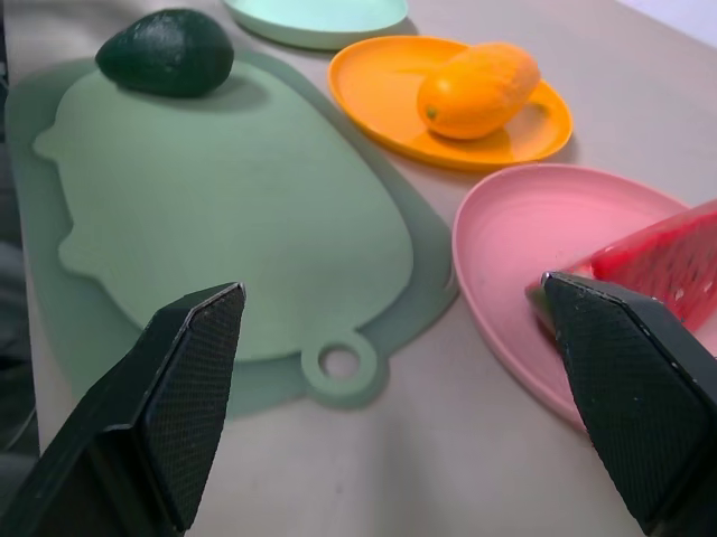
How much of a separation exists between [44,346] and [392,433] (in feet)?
0.486

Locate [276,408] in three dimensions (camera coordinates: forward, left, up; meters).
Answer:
(0.177, 0.031, -0.057)

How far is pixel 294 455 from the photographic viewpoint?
167 millimetres

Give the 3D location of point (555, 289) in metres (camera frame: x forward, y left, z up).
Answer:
(0.098, -0.045, -0.005)

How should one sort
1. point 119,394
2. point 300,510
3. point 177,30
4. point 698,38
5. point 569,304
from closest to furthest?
point 119,394
point 569,304
point 300,510
point 177,30
point 698,38

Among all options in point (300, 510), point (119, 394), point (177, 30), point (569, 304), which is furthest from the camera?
point (177, 30)

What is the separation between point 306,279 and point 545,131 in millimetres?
219

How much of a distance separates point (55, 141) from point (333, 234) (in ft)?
0.580

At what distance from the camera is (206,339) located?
0.254ft

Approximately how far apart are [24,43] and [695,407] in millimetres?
441

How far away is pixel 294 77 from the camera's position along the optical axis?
350 mm

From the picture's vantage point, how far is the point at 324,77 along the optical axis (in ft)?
1.164

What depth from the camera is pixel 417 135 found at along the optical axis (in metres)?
0.313

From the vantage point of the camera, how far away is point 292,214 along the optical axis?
255mm

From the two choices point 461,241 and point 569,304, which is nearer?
point 569,304

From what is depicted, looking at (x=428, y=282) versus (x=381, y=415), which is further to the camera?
(x=428, y=282)

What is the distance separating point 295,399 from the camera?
7.12 inches

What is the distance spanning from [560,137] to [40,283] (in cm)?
32.6

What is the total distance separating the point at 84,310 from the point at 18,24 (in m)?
0.296

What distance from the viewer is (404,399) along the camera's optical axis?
18.8cm

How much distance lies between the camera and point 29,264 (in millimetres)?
205

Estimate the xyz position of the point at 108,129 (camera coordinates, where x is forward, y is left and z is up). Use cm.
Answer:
(27.5, 15.3, 8.7)

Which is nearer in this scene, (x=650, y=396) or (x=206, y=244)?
(x=650, y=396)
